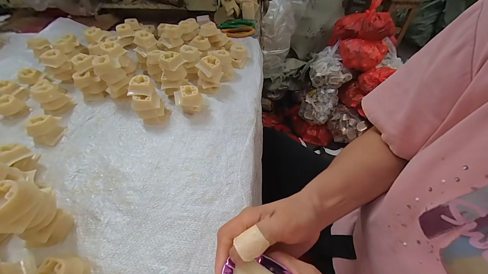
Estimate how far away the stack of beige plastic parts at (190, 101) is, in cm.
37.7
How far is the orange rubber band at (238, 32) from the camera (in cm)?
60.4
